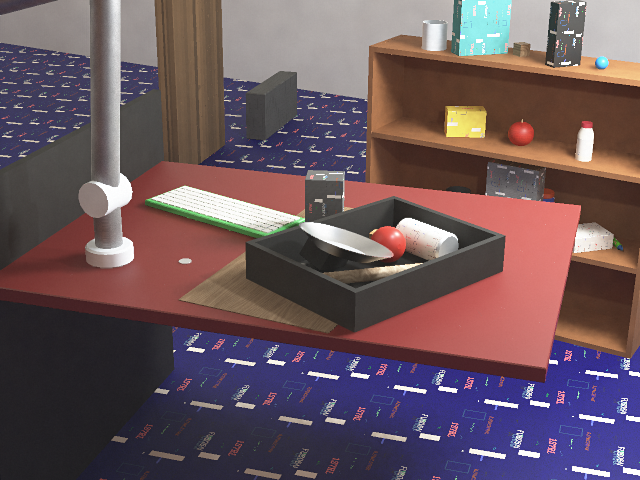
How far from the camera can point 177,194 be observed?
238.5cm

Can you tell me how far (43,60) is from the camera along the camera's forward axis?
21.576ft

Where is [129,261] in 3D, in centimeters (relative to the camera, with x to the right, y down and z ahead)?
(-37.5, 4.2, 205.5)

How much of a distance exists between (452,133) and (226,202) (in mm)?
1041

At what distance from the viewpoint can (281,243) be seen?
2014 millimetres

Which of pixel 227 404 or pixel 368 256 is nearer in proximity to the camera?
pixel 368 256

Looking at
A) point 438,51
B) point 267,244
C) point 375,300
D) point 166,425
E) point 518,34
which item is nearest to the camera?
point 375,300

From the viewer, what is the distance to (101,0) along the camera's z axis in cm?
184.6

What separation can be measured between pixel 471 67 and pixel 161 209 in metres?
1.273

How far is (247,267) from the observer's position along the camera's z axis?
198.2 cm

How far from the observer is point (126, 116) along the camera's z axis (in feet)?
8.061

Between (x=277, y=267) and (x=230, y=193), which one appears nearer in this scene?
(x=277, y=267)

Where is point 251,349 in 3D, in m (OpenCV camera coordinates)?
(-0.199, 0.318, 3.030)

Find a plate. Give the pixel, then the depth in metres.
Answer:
(345,242), 2.004 metres

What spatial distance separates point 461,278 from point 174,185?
2.777 feet

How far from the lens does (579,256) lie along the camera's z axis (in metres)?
2.981

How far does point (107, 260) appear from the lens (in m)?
2.026

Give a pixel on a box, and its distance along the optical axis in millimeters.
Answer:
[323,194], 2149 millimeters

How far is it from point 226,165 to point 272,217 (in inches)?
94.90
